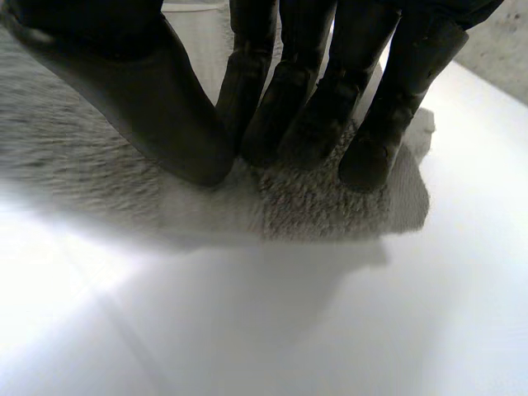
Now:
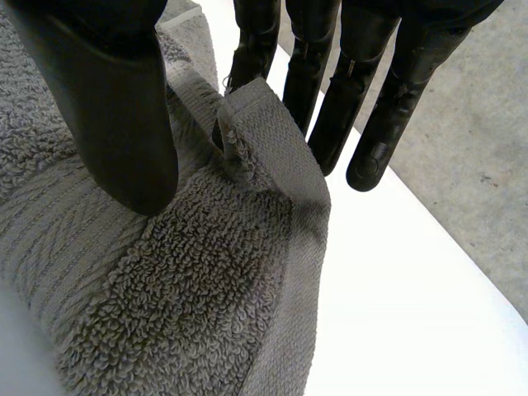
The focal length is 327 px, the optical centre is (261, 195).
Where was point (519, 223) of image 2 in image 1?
out of view
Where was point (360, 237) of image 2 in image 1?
[495, 228]
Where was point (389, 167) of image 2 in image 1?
[525, 104]
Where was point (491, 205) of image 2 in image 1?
out of view
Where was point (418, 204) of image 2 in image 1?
out of view
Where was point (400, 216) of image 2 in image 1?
out of view
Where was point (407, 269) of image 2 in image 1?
out of view
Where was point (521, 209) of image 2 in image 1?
out of view
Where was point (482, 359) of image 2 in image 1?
out of view
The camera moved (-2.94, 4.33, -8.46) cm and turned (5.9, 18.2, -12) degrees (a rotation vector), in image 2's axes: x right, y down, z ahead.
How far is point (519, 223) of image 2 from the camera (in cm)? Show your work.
In image 1: out of view, so can't triangulate
Depth ≈ 54.2 cm
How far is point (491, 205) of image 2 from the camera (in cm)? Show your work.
In image 1: out of view, so can't triangulate
Depth ≈ 55.8 cm
